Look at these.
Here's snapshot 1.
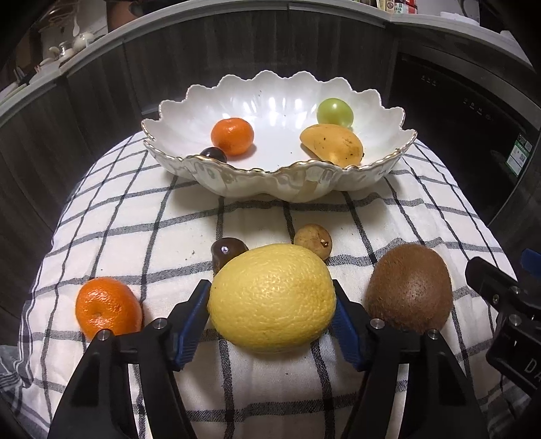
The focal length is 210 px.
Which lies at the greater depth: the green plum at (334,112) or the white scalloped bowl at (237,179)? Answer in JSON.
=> {"result": "green plum"}
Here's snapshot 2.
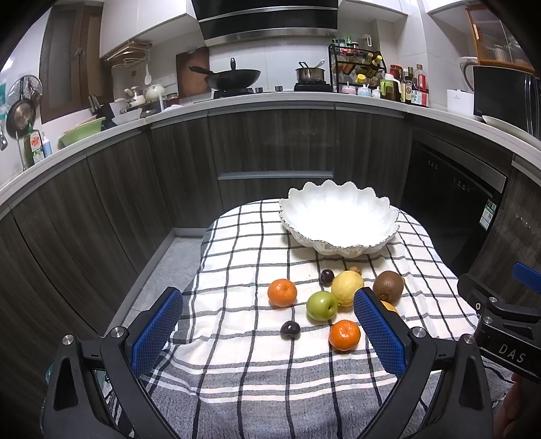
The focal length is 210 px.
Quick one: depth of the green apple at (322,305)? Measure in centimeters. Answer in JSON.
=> {"result_cm": 28.0}
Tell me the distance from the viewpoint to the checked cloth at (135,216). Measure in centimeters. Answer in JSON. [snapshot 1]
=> {"result_cm": 17.4}
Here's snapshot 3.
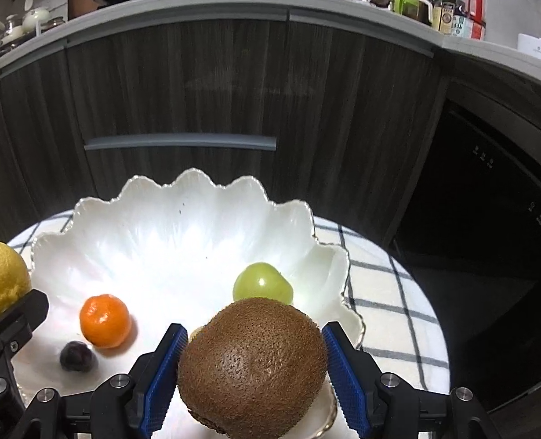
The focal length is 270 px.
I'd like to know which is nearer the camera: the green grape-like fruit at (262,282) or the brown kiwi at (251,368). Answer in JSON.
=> {"result": "brown kiwi"}
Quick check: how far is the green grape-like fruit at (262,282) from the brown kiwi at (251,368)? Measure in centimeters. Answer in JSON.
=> {"result_cm": 12.0}
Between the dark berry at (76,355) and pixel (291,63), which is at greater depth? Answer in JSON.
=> {"result": "pixel (291,63)"}
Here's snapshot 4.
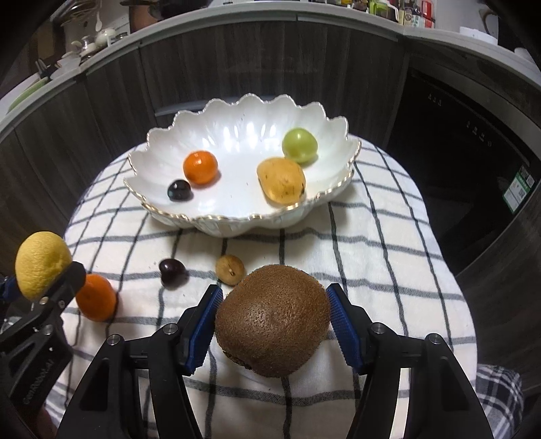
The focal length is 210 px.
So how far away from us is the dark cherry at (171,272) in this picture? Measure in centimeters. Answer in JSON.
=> {"result_cm": 16.6}
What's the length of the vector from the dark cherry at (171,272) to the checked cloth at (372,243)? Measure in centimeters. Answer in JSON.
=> {"result_cm": 20.2}
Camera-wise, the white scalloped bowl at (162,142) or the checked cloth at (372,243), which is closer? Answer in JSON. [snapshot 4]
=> {"result": "checked cloth"}
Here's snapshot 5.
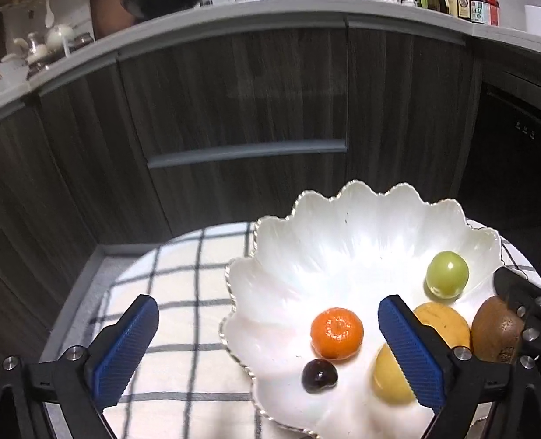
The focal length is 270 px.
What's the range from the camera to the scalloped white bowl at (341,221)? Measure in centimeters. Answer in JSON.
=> {"result_cm": 30.7}
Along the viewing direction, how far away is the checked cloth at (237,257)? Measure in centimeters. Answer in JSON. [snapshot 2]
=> {"result_cm": 43.9}
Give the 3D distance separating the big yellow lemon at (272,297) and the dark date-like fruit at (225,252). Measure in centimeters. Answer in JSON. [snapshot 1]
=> {"result_cm": 5.5}
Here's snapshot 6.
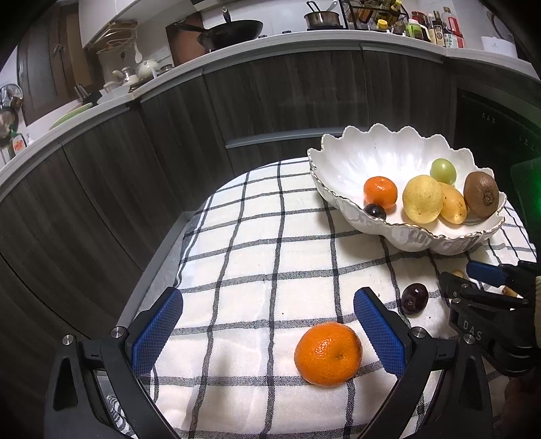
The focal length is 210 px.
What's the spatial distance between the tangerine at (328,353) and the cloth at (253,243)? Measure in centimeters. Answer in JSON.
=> {"result_cm": 16.3}
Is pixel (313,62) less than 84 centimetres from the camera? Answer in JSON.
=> {"result": true}
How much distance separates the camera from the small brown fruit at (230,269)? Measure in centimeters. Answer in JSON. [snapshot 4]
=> {"result_cm": 17.0}
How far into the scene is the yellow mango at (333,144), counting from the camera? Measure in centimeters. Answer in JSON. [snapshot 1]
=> {"result_cm": 17.1}
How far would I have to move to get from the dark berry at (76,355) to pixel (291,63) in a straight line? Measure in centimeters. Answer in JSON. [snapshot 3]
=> {"result_cm": 64.5}
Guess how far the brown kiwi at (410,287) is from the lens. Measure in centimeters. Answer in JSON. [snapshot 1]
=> {"result_cm": 8.1}
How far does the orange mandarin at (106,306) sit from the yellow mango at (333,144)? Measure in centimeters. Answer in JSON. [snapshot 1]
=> {"result_cm": 21.1}
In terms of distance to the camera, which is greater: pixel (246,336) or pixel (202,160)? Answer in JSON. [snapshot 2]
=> {"result": "pixel (202,160)"}
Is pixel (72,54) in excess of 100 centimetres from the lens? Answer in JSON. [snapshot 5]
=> {"result": false}
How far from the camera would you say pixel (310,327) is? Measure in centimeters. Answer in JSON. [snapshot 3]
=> {"result_cm": 9.7}
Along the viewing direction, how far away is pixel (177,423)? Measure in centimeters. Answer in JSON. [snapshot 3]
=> {"result_cm": 14.3}
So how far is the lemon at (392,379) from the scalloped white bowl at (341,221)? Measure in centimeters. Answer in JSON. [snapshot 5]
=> {"result_cm": 18.8}
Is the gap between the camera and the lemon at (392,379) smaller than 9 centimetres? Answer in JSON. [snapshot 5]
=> {"result": false}
